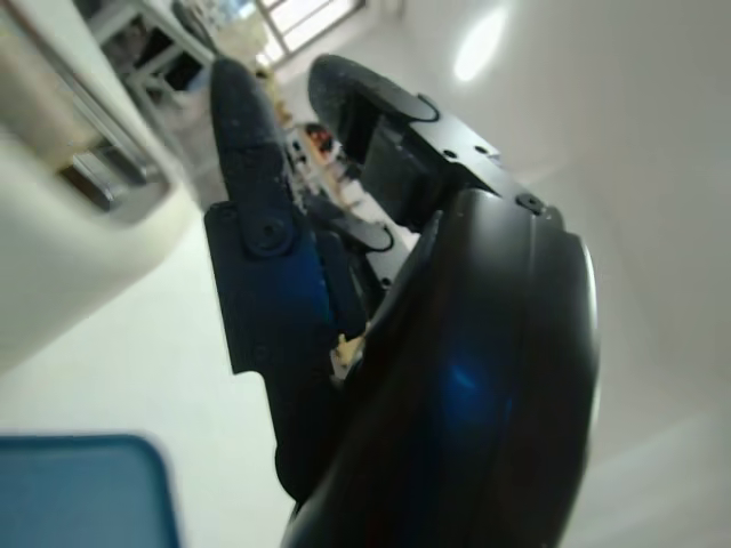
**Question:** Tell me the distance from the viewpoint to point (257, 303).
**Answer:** 7.2 centimeters.

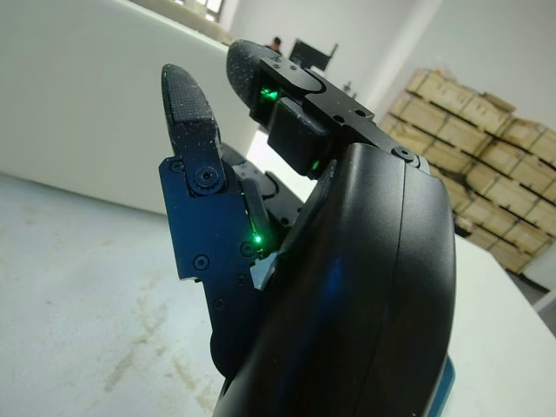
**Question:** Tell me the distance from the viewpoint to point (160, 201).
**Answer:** 25.4 centimeters.

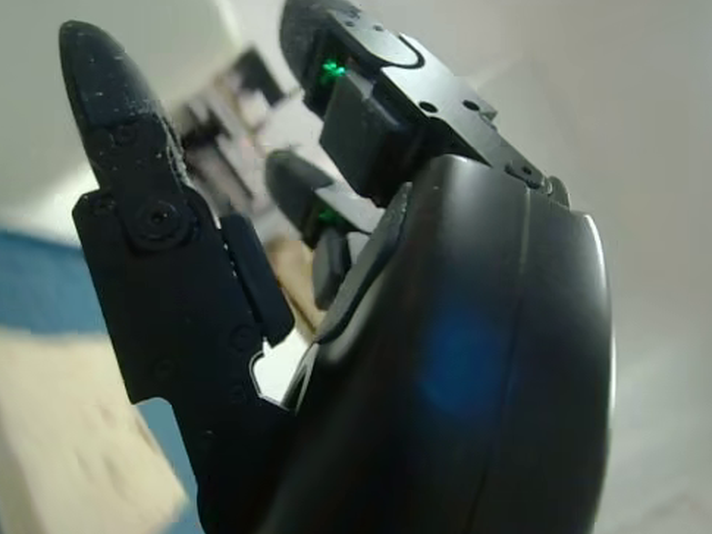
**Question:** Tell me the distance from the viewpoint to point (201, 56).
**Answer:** 20.3 centimeters.

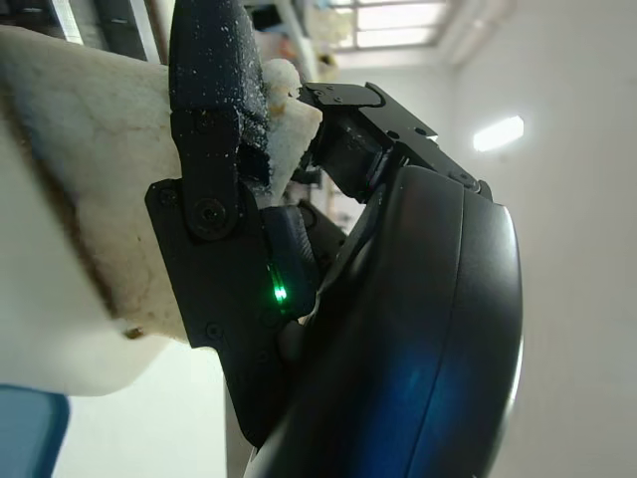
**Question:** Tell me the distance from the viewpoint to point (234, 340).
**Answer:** 7.4 centimeters.

